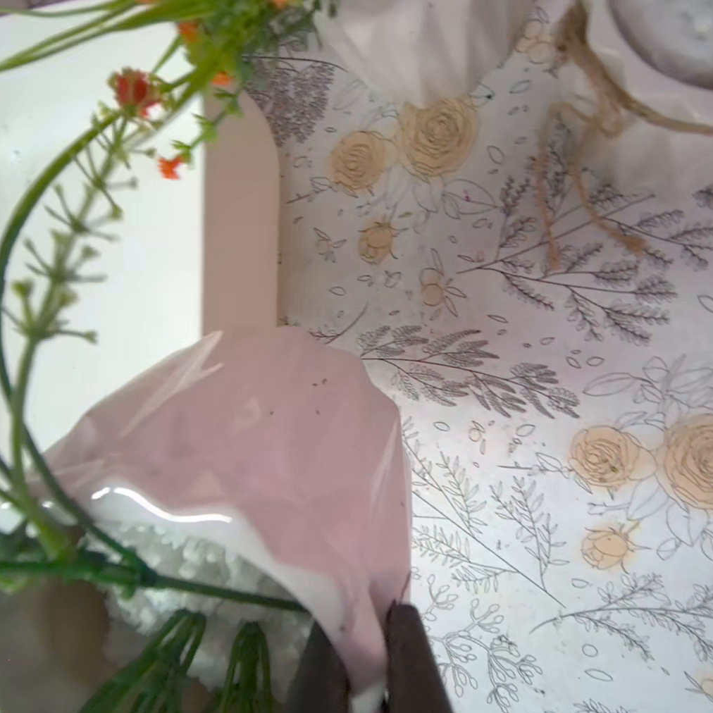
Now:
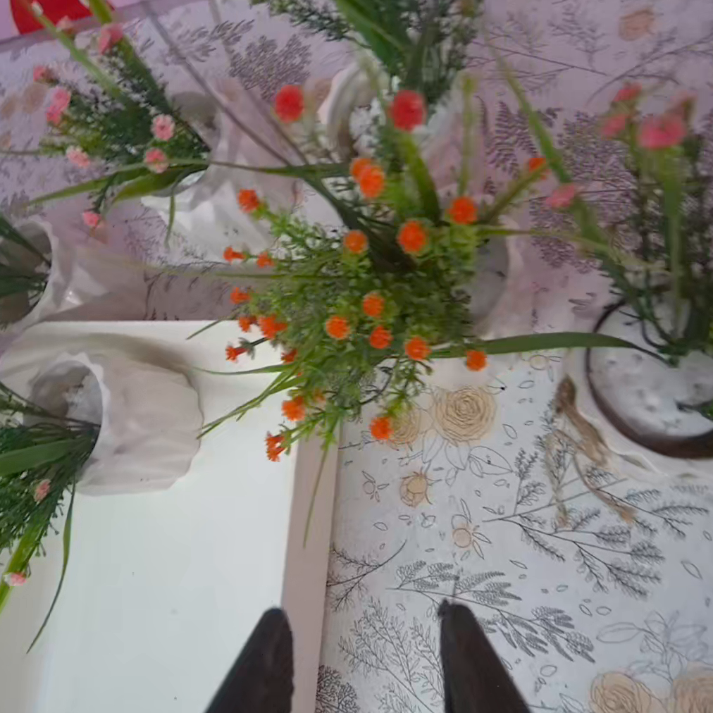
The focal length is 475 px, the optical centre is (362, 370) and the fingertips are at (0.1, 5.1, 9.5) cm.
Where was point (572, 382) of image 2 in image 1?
[584, 3]
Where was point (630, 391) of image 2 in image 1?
[672, 15]
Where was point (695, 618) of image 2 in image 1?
[705, 361]
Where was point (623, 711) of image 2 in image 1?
[606, 465]
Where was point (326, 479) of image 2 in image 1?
[267, 232]
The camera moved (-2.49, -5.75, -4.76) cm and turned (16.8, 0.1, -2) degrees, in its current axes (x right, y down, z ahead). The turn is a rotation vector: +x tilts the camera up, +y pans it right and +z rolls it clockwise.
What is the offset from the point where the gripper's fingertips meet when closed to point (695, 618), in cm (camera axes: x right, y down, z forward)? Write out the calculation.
In image 1: (705, 361)
Lens distortion: small, but non-square pixels can throw off triangulation
Depth ≈ 23.7 cm
Right of the camera ≈ 16.7 cm
Down from the camera ≈ 11.6 cm
Offset = (right, down, depth) − fingertips = (16.7, 11.6, 23.7) − (0.1, 5.1, 9.5) = (16.6, 6.5, 14.2) cm
Would the fingertips close on that exact spot? no
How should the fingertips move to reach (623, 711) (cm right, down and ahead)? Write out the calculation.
In image 1: (606, 465)
Lens distortion: small, but non-square pixels can throw off triangulation
Depth ≈ 24.0 cm
Right of the camera ≈ 13.2 cm
Down from the camera ≈ 16.2 cm
Offset = (right, down, depth) − fingertips = (13.2, 16.2, 24.0) − (0.1, 5.1, 9.5) = (13.1, 11.1, 14.5) cm
Would the fingertips close on that exact spot? no
